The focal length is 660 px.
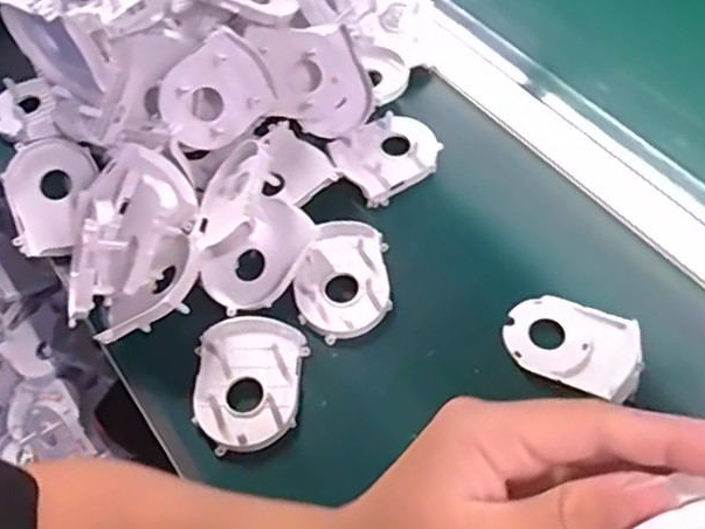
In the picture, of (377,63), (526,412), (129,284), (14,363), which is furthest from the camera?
(14,363)

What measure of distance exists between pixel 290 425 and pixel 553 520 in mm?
247

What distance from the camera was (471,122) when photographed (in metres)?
0.586

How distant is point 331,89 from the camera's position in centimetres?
49.7

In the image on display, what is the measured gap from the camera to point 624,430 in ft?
0.611

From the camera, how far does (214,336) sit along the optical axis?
0.430m

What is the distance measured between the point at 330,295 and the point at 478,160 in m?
0.202

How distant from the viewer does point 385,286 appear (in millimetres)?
449

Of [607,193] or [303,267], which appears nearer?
[303,267]

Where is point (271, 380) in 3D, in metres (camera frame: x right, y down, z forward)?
(-0.051, 0.074, 0.416)

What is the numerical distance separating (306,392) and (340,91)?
0.229 metres

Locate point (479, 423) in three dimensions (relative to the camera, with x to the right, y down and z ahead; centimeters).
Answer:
(3.9, 4.8, 20.1)

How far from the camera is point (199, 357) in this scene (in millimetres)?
431

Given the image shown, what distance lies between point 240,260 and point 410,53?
0.771ft

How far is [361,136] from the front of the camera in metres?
0.514

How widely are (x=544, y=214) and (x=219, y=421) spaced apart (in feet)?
1.044

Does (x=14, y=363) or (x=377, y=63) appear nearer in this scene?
(x=377, y=63)

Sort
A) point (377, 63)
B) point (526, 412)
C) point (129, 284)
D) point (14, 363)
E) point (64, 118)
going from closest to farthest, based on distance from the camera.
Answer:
1. point (526, 412)
2. point (129, 284)
3. point (64, 118)
4. point (377, 63)
5. point (14, 363)

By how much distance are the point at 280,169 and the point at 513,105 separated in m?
0.235

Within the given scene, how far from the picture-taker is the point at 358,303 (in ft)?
1.450

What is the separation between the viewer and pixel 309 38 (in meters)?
0.480

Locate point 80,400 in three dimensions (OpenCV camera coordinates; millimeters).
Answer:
(-268, 134, 644)

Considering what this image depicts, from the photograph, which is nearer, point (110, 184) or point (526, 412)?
point (526, 412)
